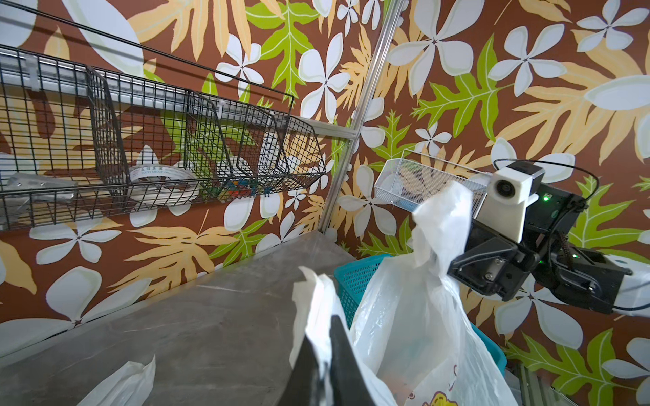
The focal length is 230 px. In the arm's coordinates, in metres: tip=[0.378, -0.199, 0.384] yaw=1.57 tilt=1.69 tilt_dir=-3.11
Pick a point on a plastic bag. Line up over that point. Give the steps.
Plastic bag: pixel (125, 389)
Spot straight below the gripper: (323, 329)
Gap right in the image ~ -0.151 m
Gap up in the image ~ 0.096 m (measured parallel to the ground, though from here the point appears below the landing spot)
Image right, in the arm's axes = (cos(yaw), sin(yaw)) = (cos(1.57), sin(1.57)) = (0.001, 1.000)
Image up, in the arm's axes = (-sin(yaw), cos(yaw)) = (-1.000, 0.001)
Move = gap right * image right + gap up * image up = -0.151 * (0.001, 1.000) + 0.096 * (-1.000, 0.001) = (-0.096, -0.151) m
Goal = tip + move = (0.378, -0.199) + (-0.096, -0.151) = (0.282, -0.350) m
Length of the move = sqrt((-0.096)**2 + (-0.151)**2) = 0.179 m
Lined up to begin with (within 0.02 m)? 0.179 >= 0.02, so no
